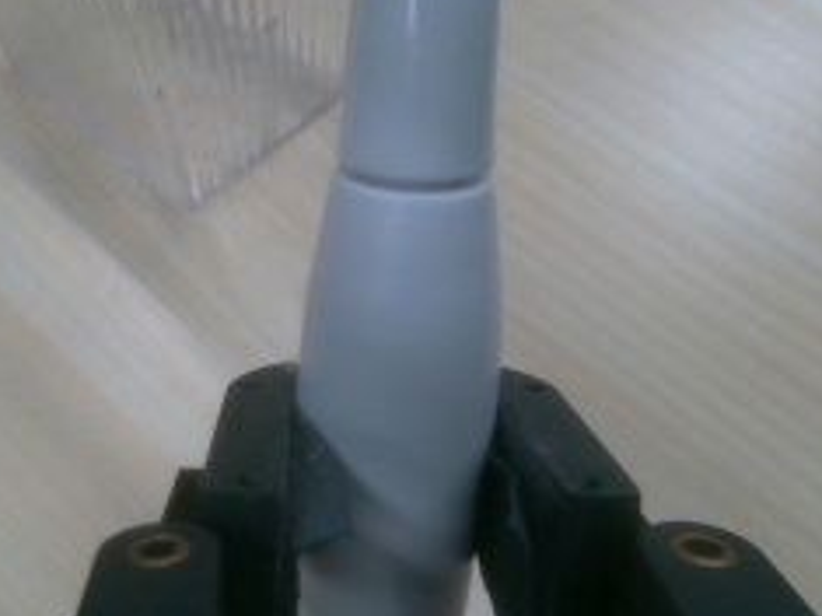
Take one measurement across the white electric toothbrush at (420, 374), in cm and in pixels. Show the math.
Actual span ≈ 2.3 cm
Opposite edges: (299, 374), (498, 374)
Span in the image = 498 - 299 = 199 px
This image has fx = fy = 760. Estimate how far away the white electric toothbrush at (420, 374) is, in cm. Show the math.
Depth = focal length × actual span / span in the image = 760 × 2.3 / 199 = 8.8 cm
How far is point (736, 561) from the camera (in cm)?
6.7
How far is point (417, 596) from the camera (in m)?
0.094
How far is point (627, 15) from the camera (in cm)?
28.9
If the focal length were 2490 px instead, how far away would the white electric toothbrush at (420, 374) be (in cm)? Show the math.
Depth = focal length × actual span / span in the image = 2490 × 2.3 / 199 = 28.8 cm
